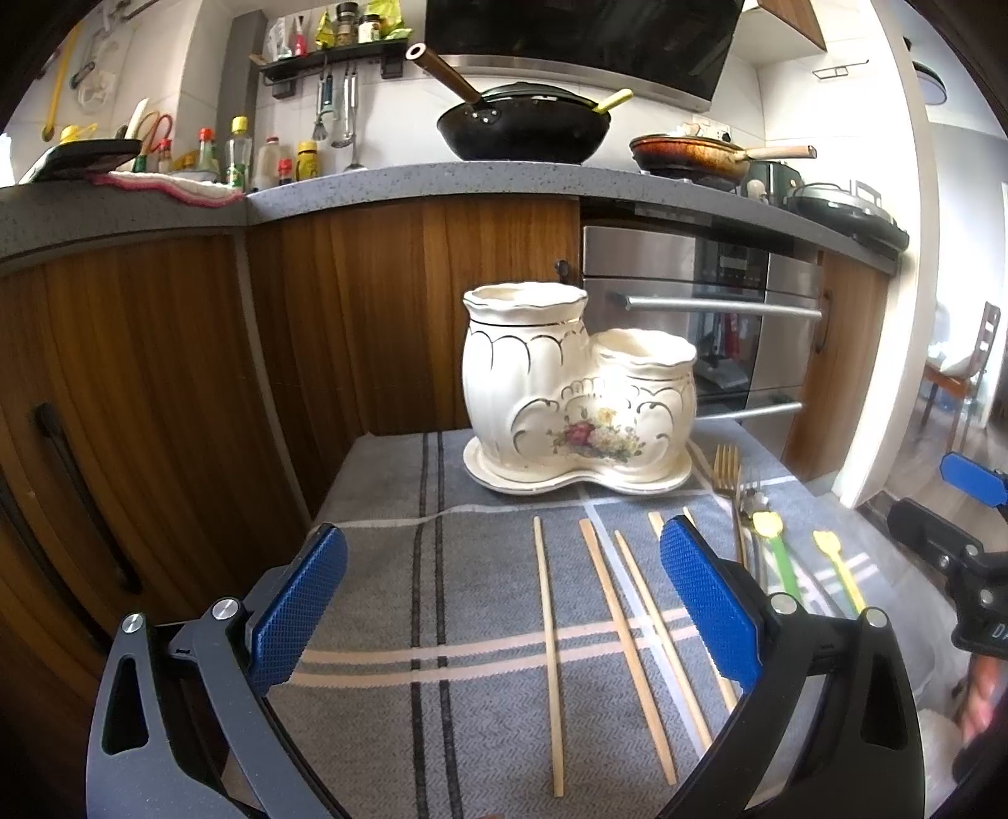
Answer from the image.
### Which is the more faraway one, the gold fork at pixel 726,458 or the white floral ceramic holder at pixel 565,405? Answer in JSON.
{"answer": "gold fork"}

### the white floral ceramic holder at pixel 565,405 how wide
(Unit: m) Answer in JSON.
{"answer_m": 0.164}

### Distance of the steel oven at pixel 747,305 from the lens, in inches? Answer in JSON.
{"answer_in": 21.6}

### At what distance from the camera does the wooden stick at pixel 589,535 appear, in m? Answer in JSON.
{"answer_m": 0.261}

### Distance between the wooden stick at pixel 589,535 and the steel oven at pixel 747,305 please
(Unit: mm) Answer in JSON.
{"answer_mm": 532}

